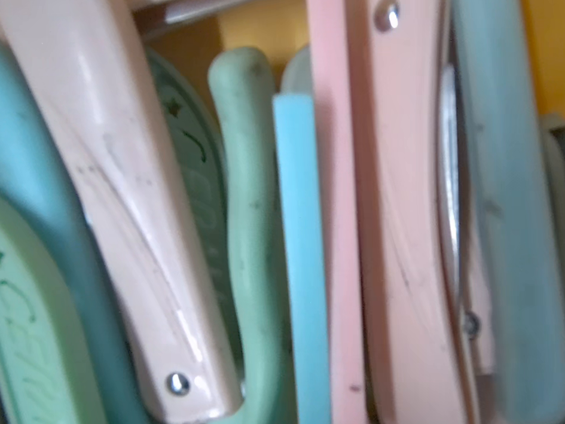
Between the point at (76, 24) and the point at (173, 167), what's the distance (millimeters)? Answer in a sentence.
The 3D distance between the point at (76, 24) and the point at (173, 167) comes to 29 mm.
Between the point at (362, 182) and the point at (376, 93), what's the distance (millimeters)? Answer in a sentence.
The 3D distance between the point at (362, 182) and the point at (376, 93) comes to 16 mm.
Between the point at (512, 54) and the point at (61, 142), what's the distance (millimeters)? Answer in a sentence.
The 3D distance between the point at (512, 54) and the point at (61, 142) comes to 86 mm.
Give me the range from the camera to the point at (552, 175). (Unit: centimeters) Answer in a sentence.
The point at (552, 175) lies at roughly 7 cm from the camera.
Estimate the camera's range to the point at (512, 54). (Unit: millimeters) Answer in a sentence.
In camera coordinates, the point at (512, 54) has a depth of 67 mm.
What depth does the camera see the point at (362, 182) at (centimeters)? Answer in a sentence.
The point at (362, 182) appears at a camera distance of 8 cm.
